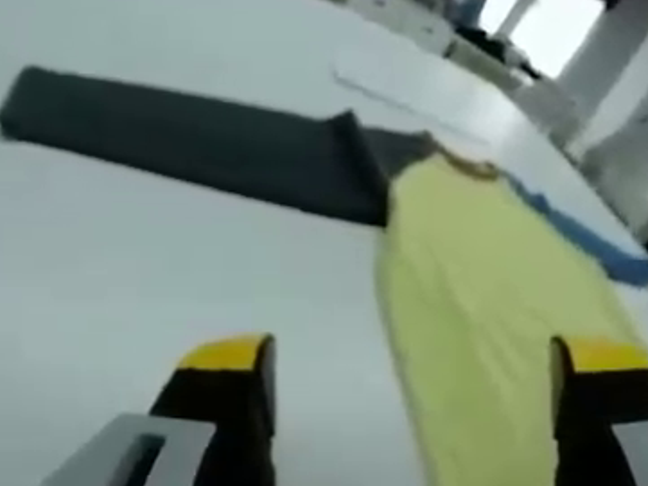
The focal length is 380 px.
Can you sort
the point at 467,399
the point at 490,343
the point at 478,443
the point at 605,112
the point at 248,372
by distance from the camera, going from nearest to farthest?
the point at 248,372, the point at 478,443, the point at 467,399, the point at 490,343, the point at 605,112

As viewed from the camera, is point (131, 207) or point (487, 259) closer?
point (131, 207)

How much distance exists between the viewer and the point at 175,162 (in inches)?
9.20

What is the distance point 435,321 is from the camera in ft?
0.77

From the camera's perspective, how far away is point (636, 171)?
135.17 inches

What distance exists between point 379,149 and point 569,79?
4.55 m

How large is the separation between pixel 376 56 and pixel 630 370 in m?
0.70

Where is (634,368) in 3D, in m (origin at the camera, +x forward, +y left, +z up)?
(0.071, -0.077, -0.038)

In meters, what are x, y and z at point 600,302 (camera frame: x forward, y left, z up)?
(0.353, -0.309, -0.083)

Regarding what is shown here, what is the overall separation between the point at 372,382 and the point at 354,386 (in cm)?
1.1

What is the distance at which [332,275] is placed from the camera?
0.23 meters

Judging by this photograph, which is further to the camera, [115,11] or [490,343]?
[115,11]

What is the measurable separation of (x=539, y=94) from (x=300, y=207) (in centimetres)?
268.2

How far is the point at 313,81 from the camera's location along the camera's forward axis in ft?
1.42

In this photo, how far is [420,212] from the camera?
1.040 ft

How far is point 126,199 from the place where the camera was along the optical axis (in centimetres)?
19.8

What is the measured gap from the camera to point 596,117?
3199 millimetres

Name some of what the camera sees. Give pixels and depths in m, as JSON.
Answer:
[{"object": "dark template", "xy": [189, 138], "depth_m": 0.256}, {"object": "yellow garment", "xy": [492, 350], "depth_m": 0.236}]
